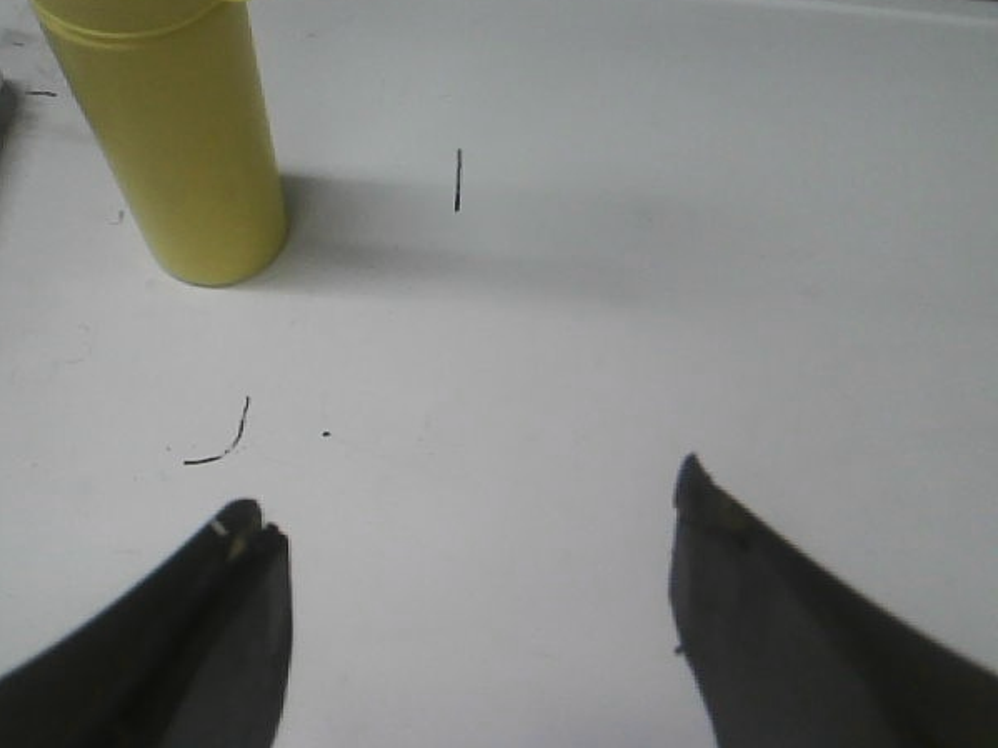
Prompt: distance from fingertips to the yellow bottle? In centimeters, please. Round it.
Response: 19 centimetres

